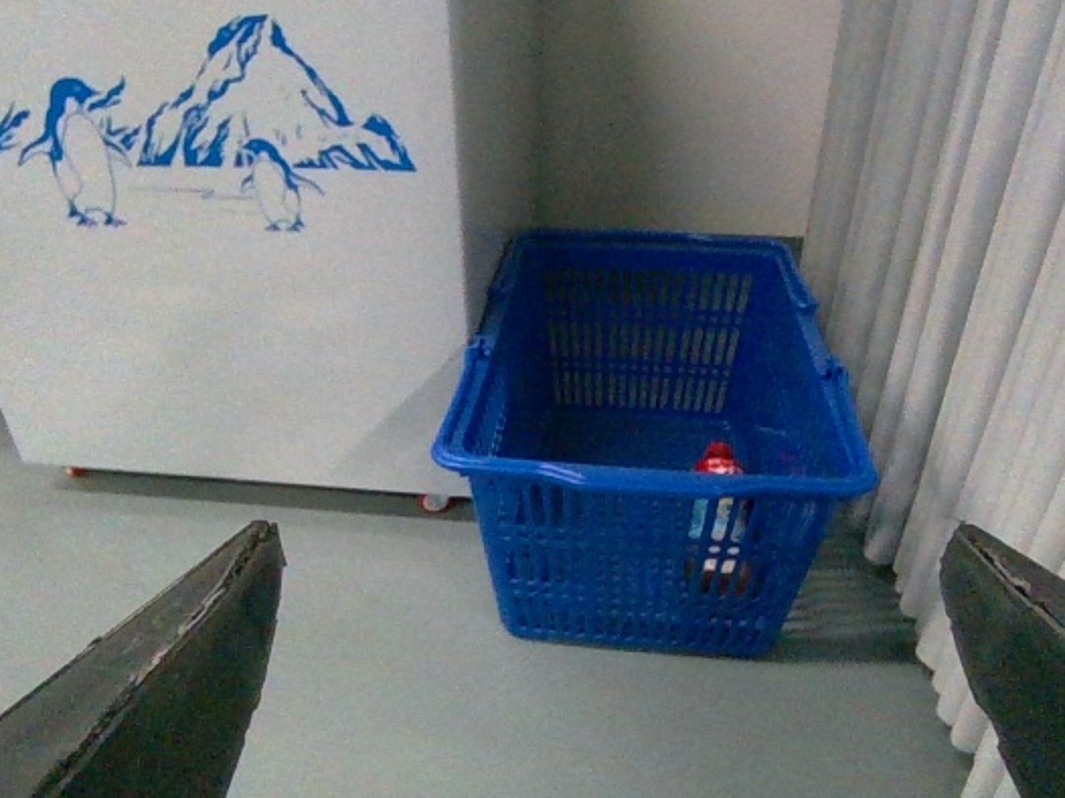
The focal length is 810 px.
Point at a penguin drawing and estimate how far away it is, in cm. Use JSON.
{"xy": [73, 140], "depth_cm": 67.4}
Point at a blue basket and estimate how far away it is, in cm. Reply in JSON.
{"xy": [630, 351], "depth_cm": 100.6}
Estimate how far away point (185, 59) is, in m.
0.629
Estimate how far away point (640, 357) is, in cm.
100.8
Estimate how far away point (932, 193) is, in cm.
70.3
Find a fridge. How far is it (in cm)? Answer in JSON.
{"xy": [211, 118], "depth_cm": 65.3}
